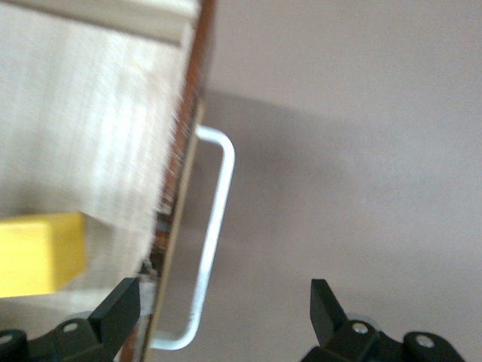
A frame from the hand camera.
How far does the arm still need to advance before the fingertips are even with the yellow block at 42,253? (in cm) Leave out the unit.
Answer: 2.1
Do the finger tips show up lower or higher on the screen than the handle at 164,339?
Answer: higher
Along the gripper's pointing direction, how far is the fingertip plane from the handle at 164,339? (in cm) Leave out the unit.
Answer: 5.3
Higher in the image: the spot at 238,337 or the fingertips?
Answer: the fingertips
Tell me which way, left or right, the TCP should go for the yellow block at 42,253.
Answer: left
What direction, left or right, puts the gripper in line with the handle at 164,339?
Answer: left
